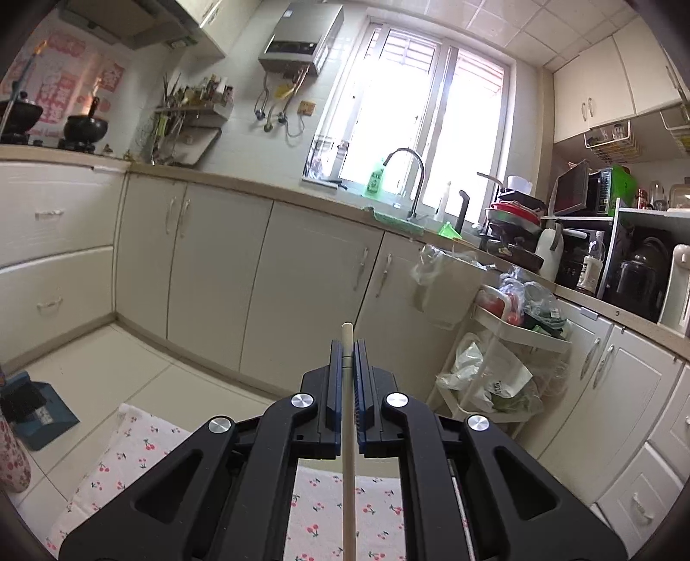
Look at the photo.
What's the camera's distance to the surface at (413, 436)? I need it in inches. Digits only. 2.4
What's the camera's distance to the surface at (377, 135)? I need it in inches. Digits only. 54.7
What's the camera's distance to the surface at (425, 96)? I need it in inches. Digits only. 52.6
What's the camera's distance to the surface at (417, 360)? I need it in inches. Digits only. 34.8
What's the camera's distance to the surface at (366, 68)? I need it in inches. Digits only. 51.3
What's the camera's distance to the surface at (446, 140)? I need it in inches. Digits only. 53.8
